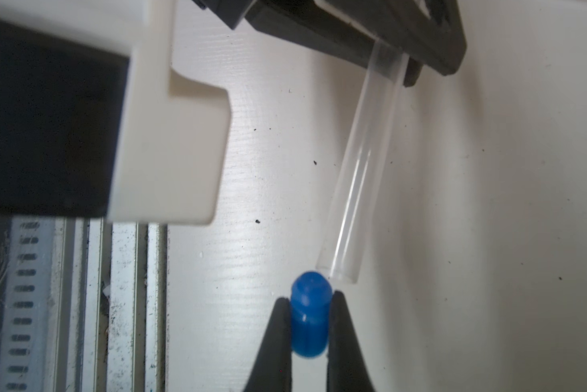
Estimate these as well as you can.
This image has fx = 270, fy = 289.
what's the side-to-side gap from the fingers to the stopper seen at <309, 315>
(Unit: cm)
Right by 0.2 cm.
